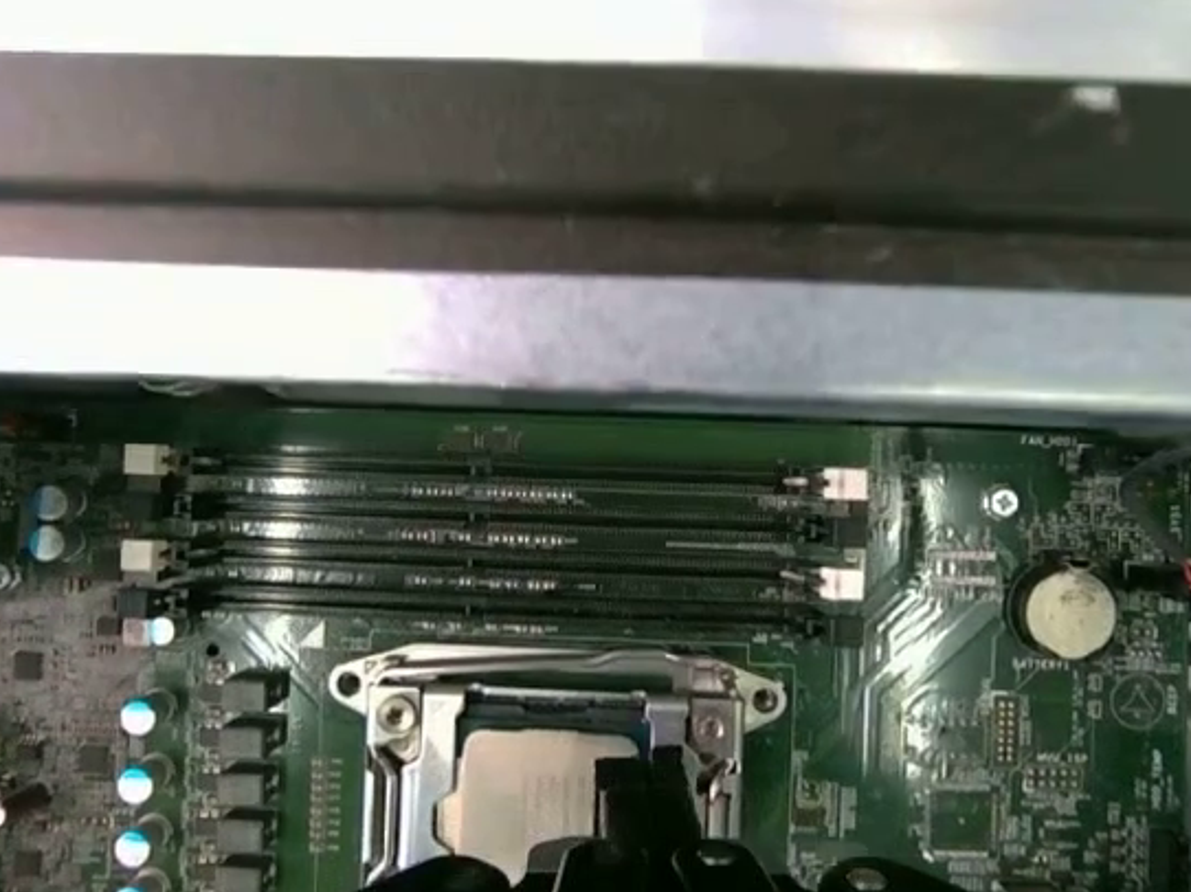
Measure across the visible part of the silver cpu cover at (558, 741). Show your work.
Real span ≈ 4.0 cm
Edges: (557, 651), (560, 840)
Span in pixels = √((560 - 557)² + (840 - 651)²) = 189 px
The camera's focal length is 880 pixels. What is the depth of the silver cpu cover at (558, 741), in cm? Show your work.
Distance from the camera = focal length × real span / span in pixels = 880 × 4.0 / 189 = 18.6 cm
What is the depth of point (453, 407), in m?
0.20
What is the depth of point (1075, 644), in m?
0.19
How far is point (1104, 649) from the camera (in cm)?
19.5
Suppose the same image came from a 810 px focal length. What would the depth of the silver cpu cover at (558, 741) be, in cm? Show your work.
Distance from the camera = focal length × real span / span in pixels = 810 × 4.0 / 189 = 17.1 cm
